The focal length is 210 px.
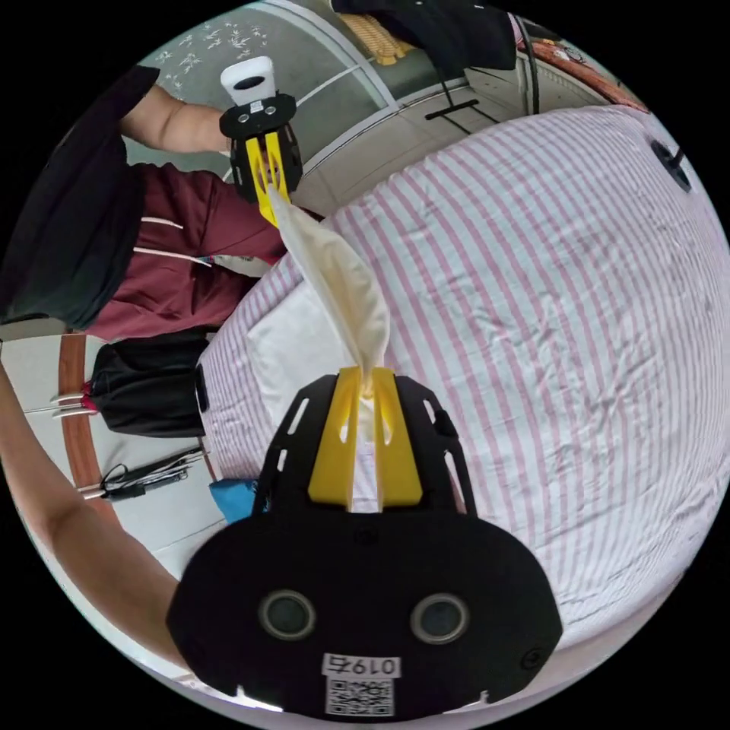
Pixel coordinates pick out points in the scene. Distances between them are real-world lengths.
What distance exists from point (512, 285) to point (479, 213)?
5.49 inches

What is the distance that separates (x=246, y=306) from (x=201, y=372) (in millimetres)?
442

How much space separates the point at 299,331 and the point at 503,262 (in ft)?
1.345

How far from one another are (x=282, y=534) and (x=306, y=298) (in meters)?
0.444

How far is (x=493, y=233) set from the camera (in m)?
0.272

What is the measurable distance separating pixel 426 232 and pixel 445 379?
0.258m

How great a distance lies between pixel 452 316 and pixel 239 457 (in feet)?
2.527

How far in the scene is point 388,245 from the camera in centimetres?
35.2

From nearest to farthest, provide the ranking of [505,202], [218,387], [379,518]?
[379,518]
[505,202]
[218,387]

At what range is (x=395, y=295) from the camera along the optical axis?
359 mm

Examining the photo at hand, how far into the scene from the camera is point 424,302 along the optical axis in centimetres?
33.9

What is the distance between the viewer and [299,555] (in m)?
0.039

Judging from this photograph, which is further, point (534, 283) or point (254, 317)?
point (254, 317)

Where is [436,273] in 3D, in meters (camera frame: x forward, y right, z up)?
(0.325, 0.114, 0.163)

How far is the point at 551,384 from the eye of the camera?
26.1 cm

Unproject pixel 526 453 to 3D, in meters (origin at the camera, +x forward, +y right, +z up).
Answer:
(0.283, 0.266, -0.138)

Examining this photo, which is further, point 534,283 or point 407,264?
point 407,264

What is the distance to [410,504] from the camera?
5.9 centimetres

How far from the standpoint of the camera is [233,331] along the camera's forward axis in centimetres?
57.6

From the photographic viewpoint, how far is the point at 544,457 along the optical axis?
0.269 meters

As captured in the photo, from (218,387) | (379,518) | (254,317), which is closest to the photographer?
(379,518)

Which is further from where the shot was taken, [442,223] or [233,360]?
[233,360]

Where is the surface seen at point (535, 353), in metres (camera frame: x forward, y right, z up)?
(0.269, 0.259, 0.027)
